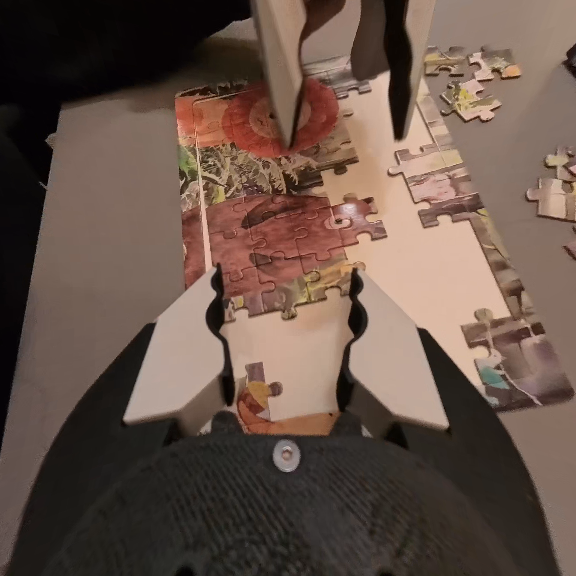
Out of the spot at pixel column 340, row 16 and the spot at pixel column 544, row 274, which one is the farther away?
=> The spot at pixel column 340, row 16
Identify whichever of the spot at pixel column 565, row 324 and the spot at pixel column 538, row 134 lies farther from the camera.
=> The spot at pixel column 538, row 134
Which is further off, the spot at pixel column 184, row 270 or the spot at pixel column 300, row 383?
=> The spot at pixel column 184, row 270
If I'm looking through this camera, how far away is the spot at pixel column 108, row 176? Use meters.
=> ~0.207 metres
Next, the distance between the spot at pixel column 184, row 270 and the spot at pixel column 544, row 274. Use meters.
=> ~0.239 metres
